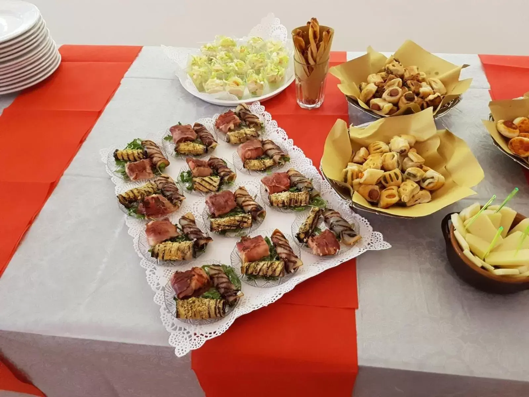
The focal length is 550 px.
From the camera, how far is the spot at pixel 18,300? 0.966 metres
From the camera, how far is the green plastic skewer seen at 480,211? 0.915 metres
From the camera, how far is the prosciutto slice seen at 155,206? 1.072 metres
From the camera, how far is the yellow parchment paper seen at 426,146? 1.095 metres
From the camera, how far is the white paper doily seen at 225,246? 1.029 metres
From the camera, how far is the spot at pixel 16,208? 1.113 metres
